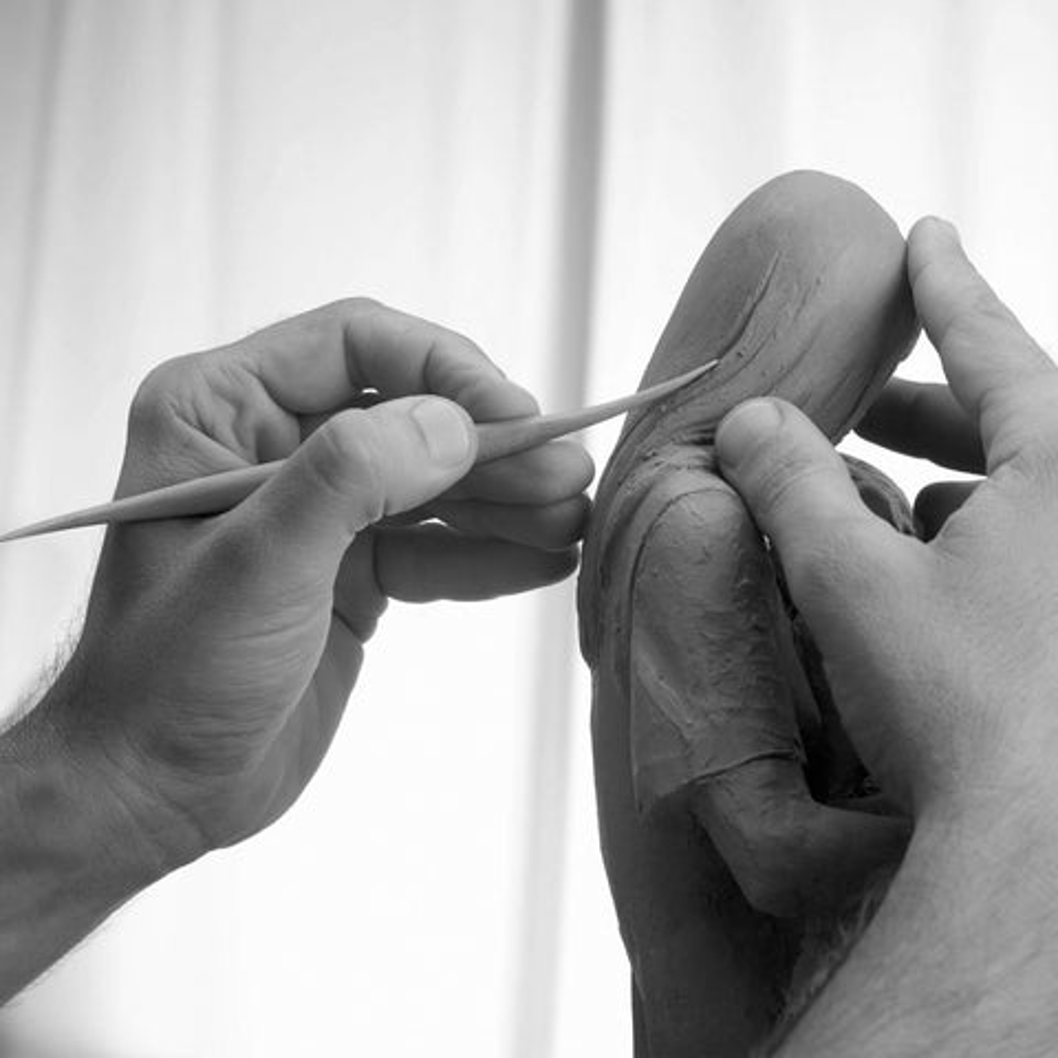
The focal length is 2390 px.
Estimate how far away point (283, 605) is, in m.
0.740
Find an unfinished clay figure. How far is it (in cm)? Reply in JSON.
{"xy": [732, 635], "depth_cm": 71.1}
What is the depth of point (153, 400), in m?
0.818
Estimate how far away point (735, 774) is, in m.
0.696
